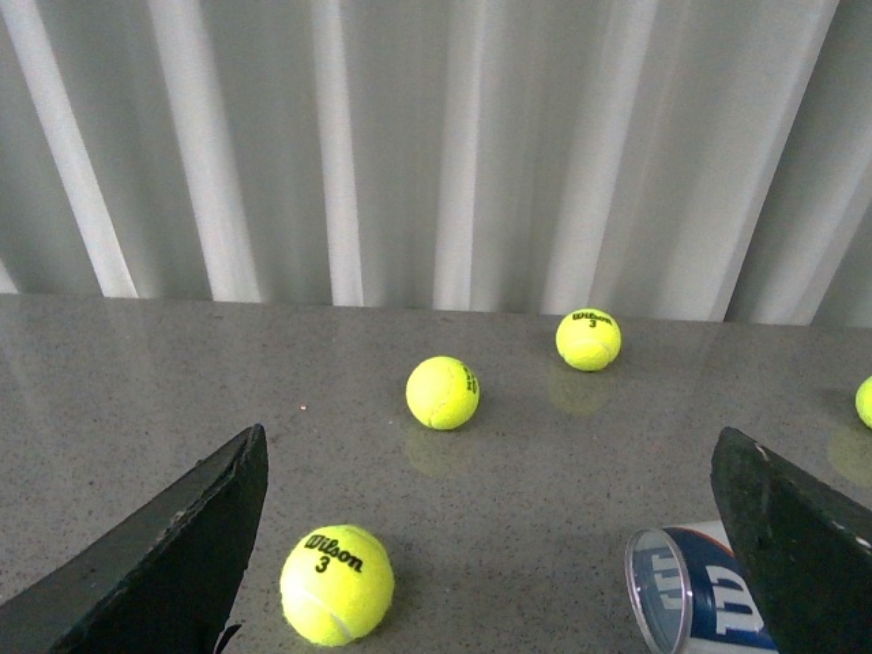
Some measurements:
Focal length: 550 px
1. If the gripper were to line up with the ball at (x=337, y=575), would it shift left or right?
Relative to my fingers, the ball at (x=337, y=575) is on my left.
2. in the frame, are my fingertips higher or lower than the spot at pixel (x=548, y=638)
The fingertips are higher in the frame.
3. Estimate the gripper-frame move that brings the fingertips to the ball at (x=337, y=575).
In the end effector's own frame, reaching the ball at (x=337, y=575) takes a move of 0.064 m left, 0.201 m down and 0.119 m forward.
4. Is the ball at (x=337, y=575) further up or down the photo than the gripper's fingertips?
In the photo, the ball at (x=337, y=575) appears further down.
